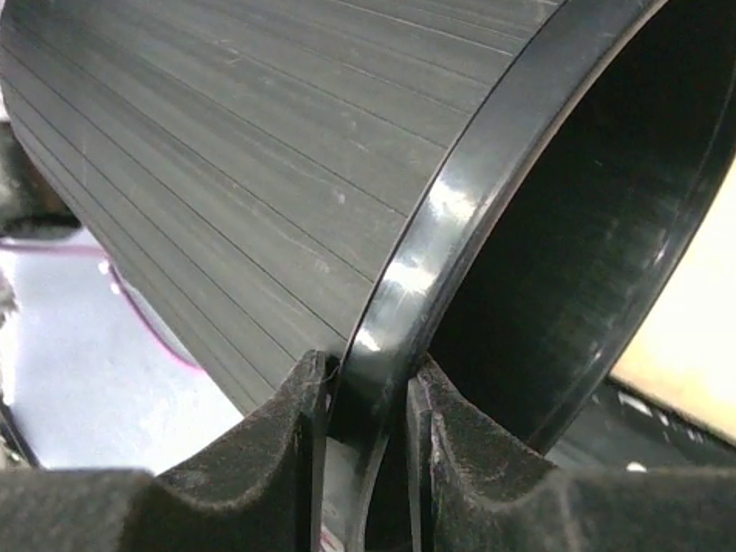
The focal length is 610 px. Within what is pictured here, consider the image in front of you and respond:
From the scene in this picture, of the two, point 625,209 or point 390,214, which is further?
point 625,209

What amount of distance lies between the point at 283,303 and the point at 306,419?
0.147 feet

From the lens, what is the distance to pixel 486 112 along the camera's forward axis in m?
0.114

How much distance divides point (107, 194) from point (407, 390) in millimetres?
139

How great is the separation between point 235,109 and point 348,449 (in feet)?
0.296

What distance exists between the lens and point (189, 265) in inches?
6.67

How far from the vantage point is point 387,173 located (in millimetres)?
125

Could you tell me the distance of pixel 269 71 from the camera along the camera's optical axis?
0.154m

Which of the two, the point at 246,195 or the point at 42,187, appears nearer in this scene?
the point at 246,195

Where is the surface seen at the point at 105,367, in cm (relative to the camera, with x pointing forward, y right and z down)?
(70.8, -30.7, 10.7)

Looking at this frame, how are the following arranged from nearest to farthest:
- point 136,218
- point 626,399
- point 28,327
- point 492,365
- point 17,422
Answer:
point 136,218 < point 492,365 < point 626,399 < point 28,327 < point 17,422

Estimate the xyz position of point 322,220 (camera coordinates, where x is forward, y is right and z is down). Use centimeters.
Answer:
(13.4, -1.0, -1.2)

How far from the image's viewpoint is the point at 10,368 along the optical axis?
2.997ft

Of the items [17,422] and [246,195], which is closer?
[246,195]

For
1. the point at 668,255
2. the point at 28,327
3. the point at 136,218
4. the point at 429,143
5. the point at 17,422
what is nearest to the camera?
the point at 429,143

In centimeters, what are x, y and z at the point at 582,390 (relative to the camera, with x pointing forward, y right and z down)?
(24.6, 8.8, 4.7)

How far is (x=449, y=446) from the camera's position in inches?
3.34

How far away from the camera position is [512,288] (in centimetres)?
25.6

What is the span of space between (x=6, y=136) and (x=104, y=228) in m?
0.310

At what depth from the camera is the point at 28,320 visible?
82.6cm

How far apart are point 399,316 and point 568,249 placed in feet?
0.495

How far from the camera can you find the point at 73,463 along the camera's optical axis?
834 mm

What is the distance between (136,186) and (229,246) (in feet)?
0.176
